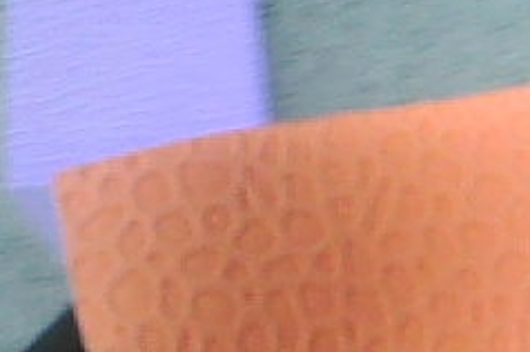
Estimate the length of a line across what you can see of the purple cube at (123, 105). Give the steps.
Physical span: about 6.1 cm
Endpoints: (8, 112), (268, 97)
Span in pixels = sqrt((268 - 8)^2 + (112 - 97)^2) = 260 px
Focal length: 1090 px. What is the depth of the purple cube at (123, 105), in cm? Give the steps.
Depth = focal length * physical span / span in pixels = 1090 * 6.1 / 260 = 25.6 cm
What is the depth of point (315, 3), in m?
0.34
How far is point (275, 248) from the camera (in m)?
0.10
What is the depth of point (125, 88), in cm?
26.0
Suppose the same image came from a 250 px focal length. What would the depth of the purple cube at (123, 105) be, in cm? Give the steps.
Depth = focal length * physical span / span in pixels = 250 * 6.1 / 260 = 5.9 cm
